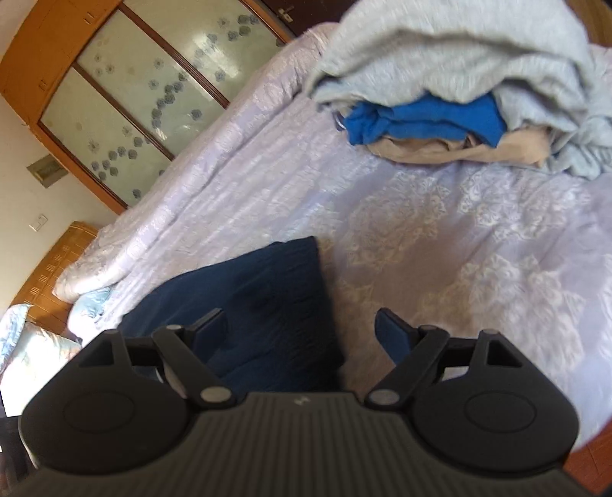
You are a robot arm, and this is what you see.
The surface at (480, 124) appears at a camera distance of 13.4 cm.
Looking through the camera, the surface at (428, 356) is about 7.1 cm away.
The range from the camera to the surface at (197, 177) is 90.4 cm.
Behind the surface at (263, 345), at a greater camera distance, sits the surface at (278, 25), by 147.9 cm.
